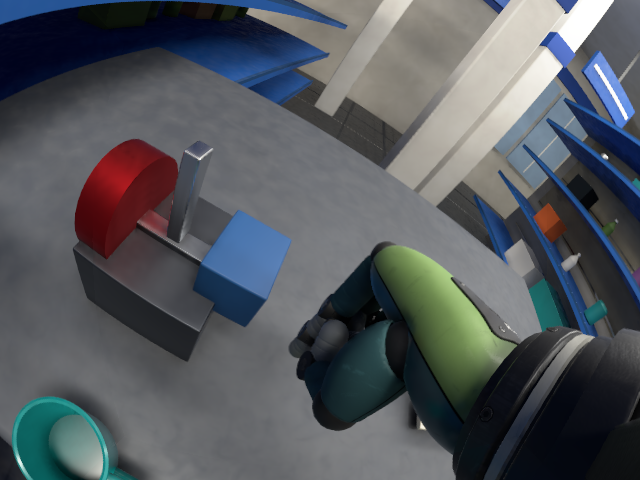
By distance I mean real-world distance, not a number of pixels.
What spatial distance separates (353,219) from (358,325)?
16.34 inches

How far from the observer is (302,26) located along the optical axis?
3.706m

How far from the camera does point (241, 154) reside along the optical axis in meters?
0.520

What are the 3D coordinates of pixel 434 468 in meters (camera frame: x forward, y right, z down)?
(0.295, 0.160, 0.320)

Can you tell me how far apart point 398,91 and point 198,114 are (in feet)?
14.552

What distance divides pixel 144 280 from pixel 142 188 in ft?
0.238

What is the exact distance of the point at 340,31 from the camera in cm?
367.1

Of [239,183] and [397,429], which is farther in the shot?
[239,183]

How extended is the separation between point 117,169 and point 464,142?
9.222ft

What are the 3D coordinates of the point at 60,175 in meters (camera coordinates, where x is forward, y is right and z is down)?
(0.284, -0.365, -0.091)

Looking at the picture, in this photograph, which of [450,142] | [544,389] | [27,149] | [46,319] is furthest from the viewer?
[450,142]

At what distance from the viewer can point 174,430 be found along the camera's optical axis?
0.204 meters

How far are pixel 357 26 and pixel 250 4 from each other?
4033 millimetres

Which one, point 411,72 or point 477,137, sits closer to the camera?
point 477,137

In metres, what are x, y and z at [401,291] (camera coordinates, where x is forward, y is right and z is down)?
(0.103, 0.030, 0.019)

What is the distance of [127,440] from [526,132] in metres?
5.720

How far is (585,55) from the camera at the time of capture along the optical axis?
267.5 cm

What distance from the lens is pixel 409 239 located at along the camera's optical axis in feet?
2.092

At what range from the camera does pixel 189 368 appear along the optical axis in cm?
25.2

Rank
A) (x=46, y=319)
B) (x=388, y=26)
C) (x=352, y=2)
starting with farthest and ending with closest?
(x=352, y=2) → (x=388, y=26) → (x=46, y=319)

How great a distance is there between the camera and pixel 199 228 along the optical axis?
258 millimetres

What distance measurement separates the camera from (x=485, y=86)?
1384 mm

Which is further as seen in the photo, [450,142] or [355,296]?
[450,142]
